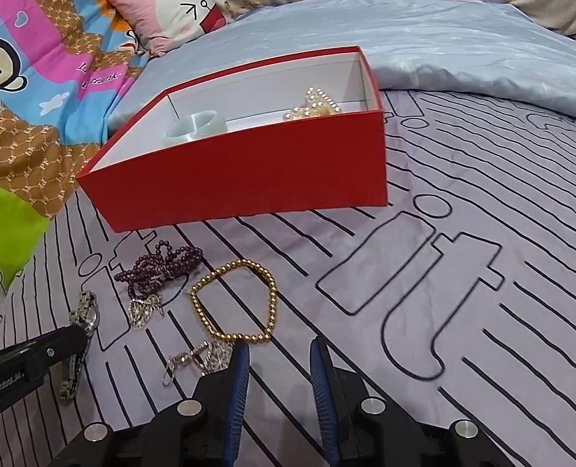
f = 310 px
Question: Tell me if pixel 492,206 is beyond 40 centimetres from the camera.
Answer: No

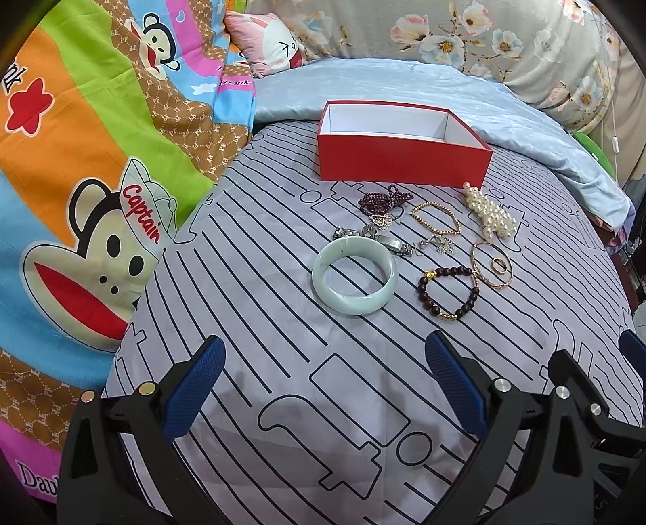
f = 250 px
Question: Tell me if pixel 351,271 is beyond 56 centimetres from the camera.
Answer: No

